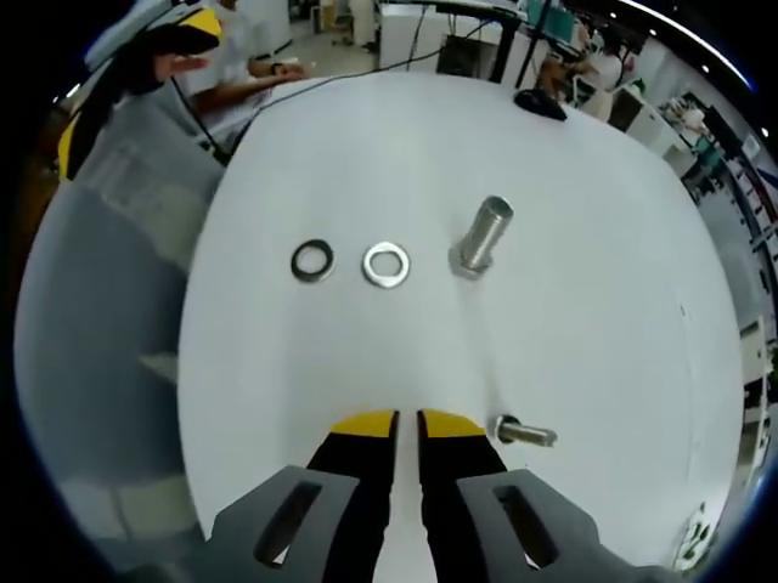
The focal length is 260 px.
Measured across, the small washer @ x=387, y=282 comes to 0.033 m.
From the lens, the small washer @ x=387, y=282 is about 0.180 m away.
